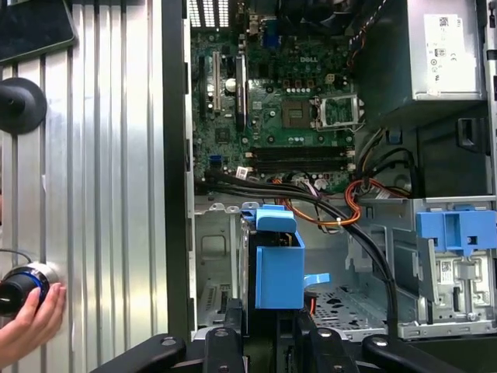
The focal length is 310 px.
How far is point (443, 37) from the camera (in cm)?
32.8
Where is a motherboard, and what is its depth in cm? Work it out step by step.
Pixel: (276, 110)
Endpoints: (275, 35), (275, 177)
Size in the image = 177 − 35 = 142 px
True size ≈ 21.0 cm
Distance = focal length × true size ÷ size in the image = 310 × 21.0 ÷ 142 = 45.8 cm
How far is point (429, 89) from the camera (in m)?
0.324
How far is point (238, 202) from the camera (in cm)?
45.3
